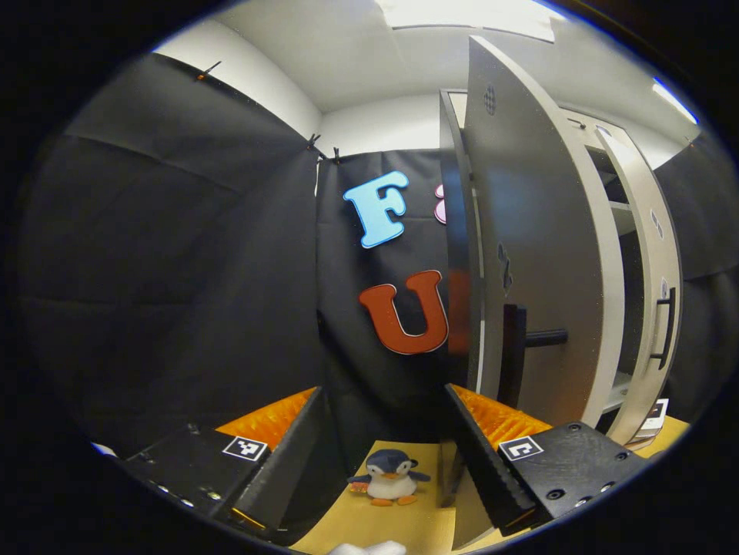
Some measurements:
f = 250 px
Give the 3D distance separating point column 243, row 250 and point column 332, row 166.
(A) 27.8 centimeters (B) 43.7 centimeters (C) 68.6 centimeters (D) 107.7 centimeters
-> (C) 68.6 centimeters
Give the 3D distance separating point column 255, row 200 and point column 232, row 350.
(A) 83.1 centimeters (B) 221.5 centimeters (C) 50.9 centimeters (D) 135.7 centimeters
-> (C) 50.9 centimeters
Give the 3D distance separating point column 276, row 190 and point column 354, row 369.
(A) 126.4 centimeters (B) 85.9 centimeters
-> (B) 85.9 centimeters
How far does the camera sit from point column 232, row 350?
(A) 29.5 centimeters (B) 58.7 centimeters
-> (B) 58.7 centimeters
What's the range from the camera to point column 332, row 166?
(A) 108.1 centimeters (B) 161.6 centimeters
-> (A) 108.1 centimeters
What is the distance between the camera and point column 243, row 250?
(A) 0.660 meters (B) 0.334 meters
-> (A) 0.660 meters
